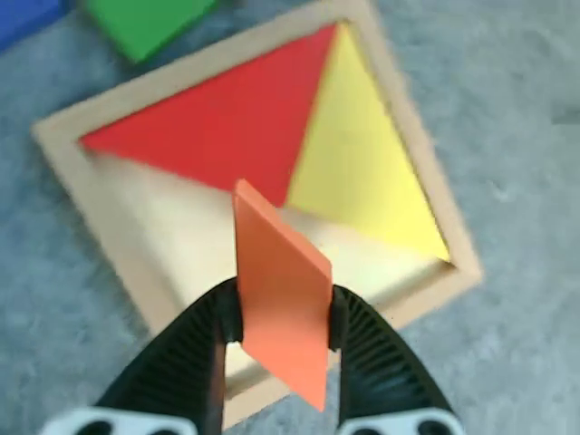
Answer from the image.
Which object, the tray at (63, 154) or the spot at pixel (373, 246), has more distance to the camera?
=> The spot at pixel (373, 246) is the farther one.
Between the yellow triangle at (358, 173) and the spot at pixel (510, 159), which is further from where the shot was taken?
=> The spot at pixel (510, 159) is the more distant one.
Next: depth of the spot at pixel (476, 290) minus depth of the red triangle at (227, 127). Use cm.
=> The spot at pixel (476, 290) is farther by 3.7 cm.
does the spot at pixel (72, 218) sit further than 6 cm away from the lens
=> Yes.
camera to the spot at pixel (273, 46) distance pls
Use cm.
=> It's about 14.3 cm away.
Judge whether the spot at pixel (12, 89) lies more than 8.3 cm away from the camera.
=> Yes.
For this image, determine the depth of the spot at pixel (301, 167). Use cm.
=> Roughly 14.7 cm.
